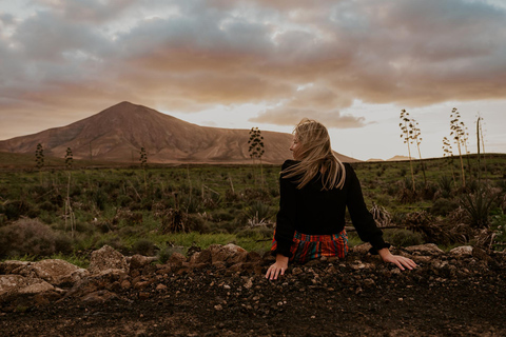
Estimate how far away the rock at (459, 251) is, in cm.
492.4
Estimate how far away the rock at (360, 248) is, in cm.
494.7
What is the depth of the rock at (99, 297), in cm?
372.3
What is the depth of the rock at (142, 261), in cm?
506.2
